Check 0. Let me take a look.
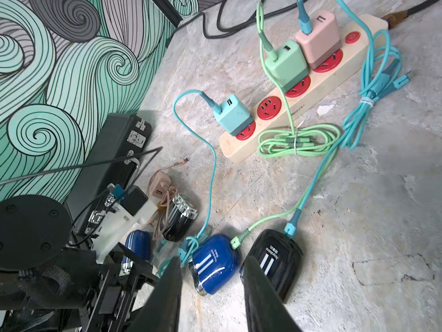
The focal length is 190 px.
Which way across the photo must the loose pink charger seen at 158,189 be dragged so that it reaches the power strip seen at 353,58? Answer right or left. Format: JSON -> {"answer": "right"}
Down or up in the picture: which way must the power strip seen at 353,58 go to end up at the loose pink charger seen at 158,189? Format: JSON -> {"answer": "down"}
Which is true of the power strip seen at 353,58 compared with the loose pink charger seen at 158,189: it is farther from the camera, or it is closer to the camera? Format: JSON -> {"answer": "closer"}
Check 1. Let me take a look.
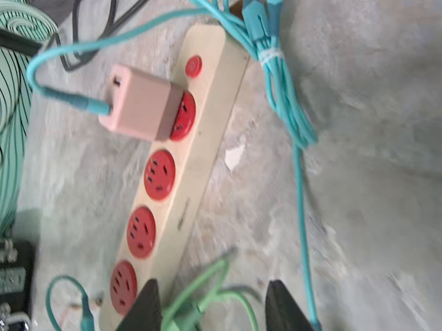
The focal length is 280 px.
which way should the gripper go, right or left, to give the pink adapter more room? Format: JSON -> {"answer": "right"}
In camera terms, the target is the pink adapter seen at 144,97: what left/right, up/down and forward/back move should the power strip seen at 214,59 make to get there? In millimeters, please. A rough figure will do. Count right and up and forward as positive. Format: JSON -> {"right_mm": -45, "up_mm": -26, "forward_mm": -11}
